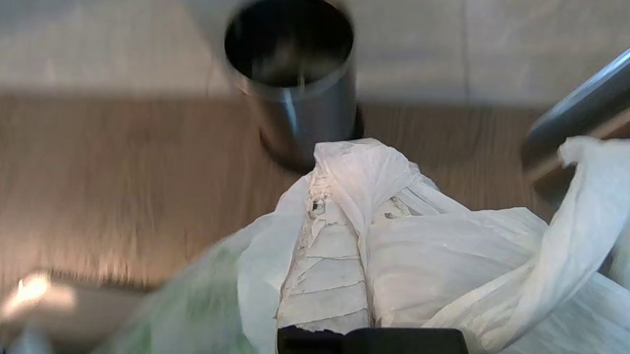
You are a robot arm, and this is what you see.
**In terms of depth, which comes first from the camera: the surface at (473, 175) or the surface at (301, 29)?**
The surface at (301, 29) is the nearer one.

**Tell me the distance from the viewpoint to the surface at (571, 50).**
The depth is 78.4 cm.

**What is the depth value of the surface at (465, 193)?**
Around 70.1 cm.

**What is the Euclidean distance between the surface at (61, 208) and the surface at (465, 193)?**
Best guess: 87.9 cm.

**Estimate the camera's range to the surface at (359, 104).**
Around 79.2 cm.

**distance from camera to the surface at (81, 179)?**
I'd say 80.3 cm.

**Work out how far the surface at (61, 208) is from the camera's viewpoint.**
I'd say 78.4 cm.

**What is the distance between the surface at (473, 175) and the surface at (81, 179), measured point to point?**
Around 86.9 cm, point to point.

